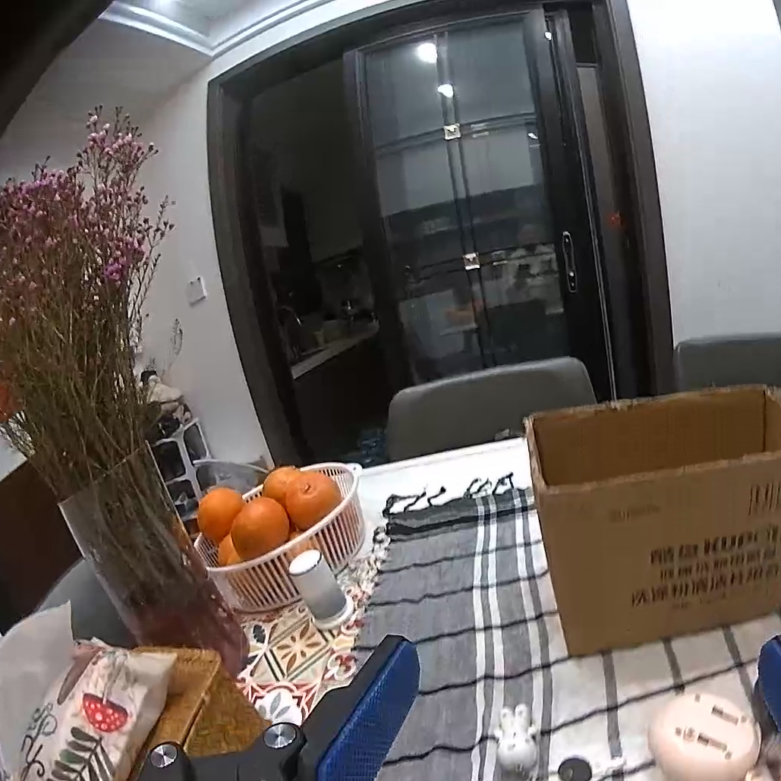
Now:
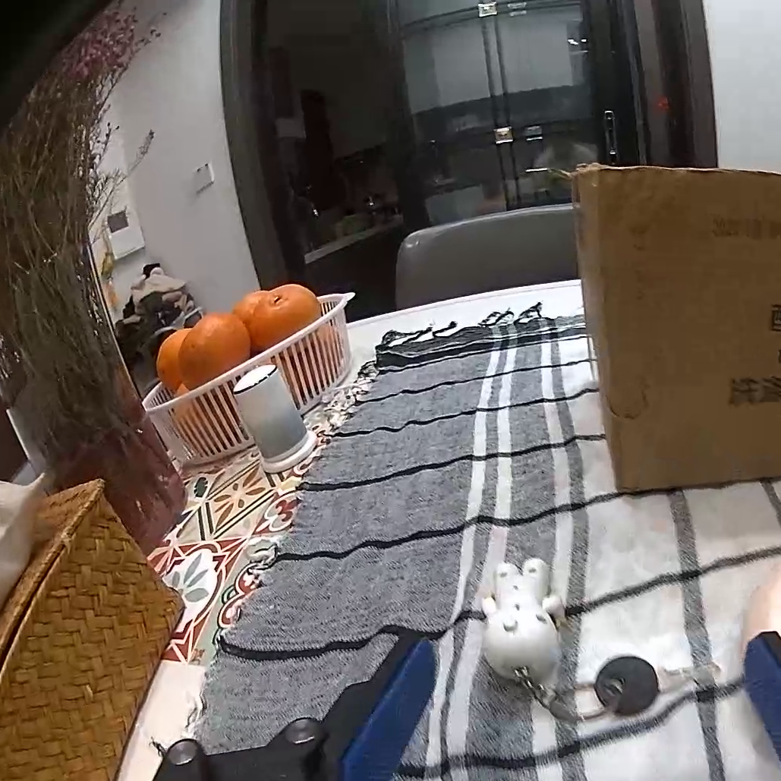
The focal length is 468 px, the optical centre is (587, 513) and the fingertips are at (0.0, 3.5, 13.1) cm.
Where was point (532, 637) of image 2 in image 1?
[523, 751]
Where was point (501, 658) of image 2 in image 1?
[507, 762]
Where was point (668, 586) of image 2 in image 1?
[599, 715]
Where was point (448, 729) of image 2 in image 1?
out of view
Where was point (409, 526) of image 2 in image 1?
[440, 681]
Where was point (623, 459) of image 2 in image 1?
[570, 640]
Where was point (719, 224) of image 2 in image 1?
[614, 514]
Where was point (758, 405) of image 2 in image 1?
[651, 603]
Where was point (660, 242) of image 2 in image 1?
[579, 529]
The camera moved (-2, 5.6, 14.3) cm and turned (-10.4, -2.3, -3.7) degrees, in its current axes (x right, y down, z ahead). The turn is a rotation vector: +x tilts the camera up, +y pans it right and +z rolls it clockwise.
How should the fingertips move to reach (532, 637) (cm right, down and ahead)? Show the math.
In image 1: (523, 751)
Lens distortion: too large to triangulate
Depth: about 14.7 cm
Right of the camera = (x - centre x) * depth / focal length = (532 - 587) * 14.7 / 468 = -1.7 cm
Down from the camera = (y - centre y) * depth / focal length = (637 - 513) * 14.7 / 468 = 3.9 cm
Offset = (right, down, depth) - fingertips = (-1.7, 3.9, 14.7) - (0.0, 3.5, 13.1) = (-1.7, 0.4, 1.6) cm
Would the fingertips close on that exact spot? maybe
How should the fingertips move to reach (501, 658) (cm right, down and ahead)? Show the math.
In image 1: (507, 762)
Lens distortion: too large to triangulate
Depth: about 14.6 cm
Right of the camera: about -2.8 cm
Down from the camera: about 4.7 cm
Offset = (right, down, depth) - fingertips = (-2.8, 4.7, 14.6) - (0.0, 3.5, 13.1) = (-2.8, 1.2, 1.5) cm
Would the fingertips close on that exact spot? maybe
